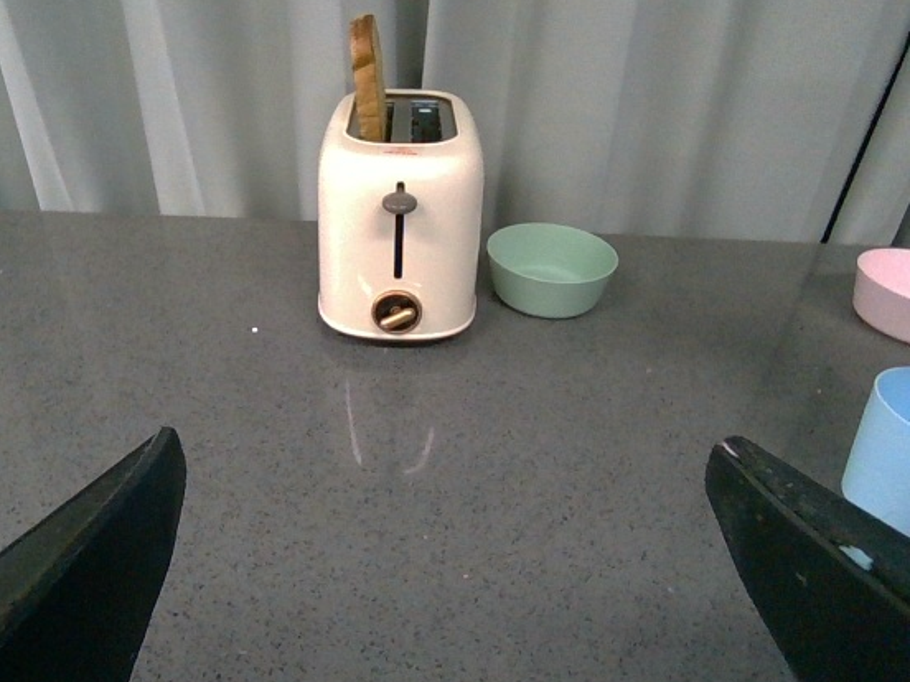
Quick check: fingertips to the standing cup at (881, 447), along the approach axis, how far? Answer in mm.
Answer: 212 mm
The gripper must shift which way to line up with the standing cup at (881, 447), left or right?
Answer: Right
